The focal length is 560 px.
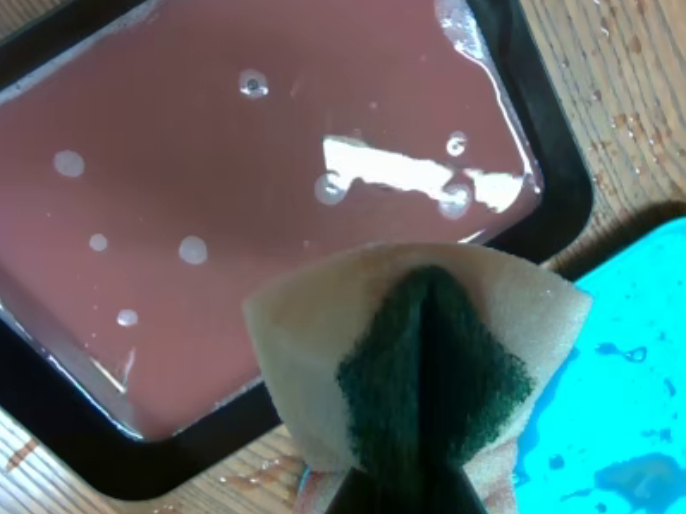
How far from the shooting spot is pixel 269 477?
32.5 cm

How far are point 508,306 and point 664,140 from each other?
25.8cm

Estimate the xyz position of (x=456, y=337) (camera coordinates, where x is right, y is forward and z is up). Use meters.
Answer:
(0.017, 0.082, -0.012)

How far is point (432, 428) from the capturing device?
8.0cm

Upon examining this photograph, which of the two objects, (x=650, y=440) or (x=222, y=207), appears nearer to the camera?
(x=222, y=207)

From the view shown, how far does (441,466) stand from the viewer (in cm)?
7.8

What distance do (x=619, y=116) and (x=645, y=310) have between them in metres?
0.12

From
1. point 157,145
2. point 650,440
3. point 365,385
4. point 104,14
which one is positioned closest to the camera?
point 365,385

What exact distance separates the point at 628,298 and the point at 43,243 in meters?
0.30

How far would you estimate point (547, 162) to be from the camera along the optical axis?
27.0 centimetres

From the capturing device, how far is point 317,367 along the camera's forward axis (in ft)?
0.30

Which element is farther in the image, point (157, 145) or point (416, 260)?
point (157, 145)

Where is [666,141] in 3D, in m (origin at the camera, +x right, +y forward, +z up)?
(0.176, 0.288, 0.063)

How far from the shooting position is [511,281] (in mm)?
90

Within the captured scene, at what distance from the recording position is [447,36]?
0.25 m

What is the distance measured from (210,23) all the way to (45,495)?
257 millimetres

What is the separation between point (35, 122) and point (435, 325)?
0.22 meters

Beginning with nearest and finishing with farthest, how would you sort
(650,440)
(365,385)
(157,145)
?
(365,385)
(157,145)
(650,440)

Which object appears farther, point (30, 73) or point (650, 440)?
point (650, 440)

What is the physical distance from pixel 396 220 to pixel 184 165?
0.10 metres

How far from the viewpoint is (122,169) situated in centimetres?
25.6

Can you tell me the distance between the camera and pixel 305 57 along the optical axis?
24.9cm

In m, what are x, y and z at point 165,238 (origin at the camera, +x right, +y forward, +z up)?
(-0.080, 0.268, 0.008)
